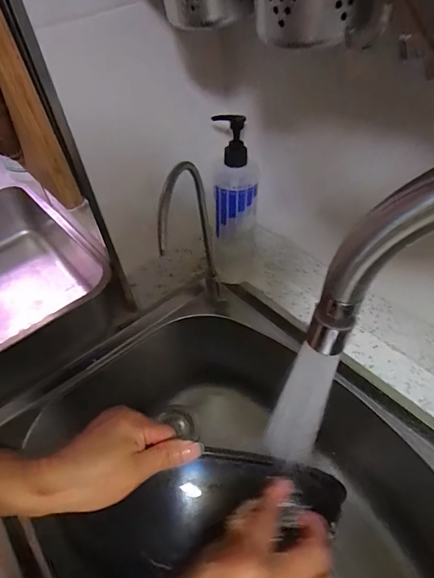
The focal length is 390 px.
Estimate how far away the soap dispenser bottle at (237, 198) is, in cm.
53.0
